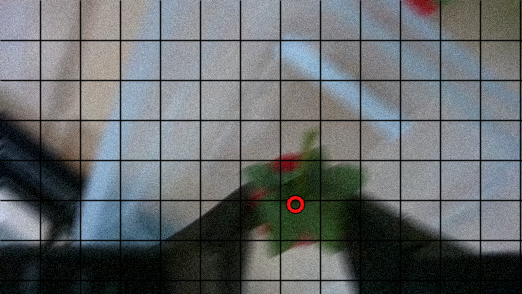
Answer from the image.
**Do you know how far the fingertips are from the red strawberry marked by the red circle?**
Roughly 25 mm.

